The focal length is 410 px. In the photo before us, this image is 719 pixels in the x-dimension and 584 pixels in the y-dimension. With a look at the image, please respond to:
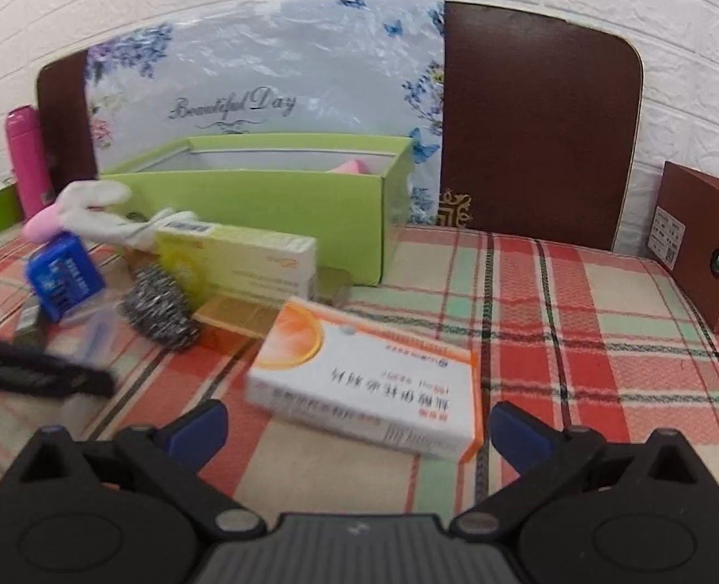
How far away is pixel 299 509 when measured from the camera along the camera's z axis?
0.530 feet

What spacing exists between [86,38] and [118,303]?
46.6 cm

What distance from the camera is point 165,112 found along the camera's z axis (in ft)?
1.43

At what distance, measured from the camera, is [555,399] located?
216 mm

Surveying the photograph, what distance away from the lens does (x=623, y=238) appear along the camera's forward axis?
410 mm

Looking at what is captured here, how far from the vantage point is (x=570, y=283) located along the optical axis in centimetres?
31.7

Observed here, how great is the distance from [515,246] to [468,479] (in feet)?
0.84

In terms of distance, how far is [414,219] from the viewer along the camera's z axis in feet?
1.44

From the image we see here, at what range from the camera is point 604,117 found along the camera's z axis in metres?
0.34

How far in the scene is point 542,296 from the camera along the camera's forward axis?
0.30 metres

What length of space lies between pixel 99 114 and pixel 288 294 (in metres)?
0.46

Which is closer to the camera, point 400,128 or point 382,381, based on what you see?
point 382,381

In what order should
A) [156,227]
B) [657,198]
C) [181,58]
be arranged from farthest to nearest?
[181,58] > [657,198] > [156,227]

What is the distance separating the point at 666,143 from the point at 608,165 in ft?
0.30

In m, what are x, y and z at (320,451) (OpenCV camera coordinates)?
(-0.019, 0.078, 0.190)

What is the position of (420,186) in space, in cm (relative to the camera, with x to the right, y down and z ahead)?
(6.4, -11.2, 42.0)

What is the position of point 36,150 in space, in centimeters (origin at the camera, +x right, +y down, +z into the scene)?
(-50.4, -22.7, 46.7)

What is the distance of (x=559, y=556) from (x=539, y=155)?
1.327ft

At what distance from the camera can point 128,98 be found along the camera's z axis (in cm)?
43.4

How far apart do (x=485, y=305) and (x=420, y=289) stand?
0.170 ft

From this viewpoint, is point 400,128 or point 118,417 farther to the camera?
point 400,128

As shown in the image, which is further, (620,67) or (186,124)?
(186,124)

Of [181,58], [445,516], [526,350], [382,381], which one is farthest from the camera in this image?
[181,58]
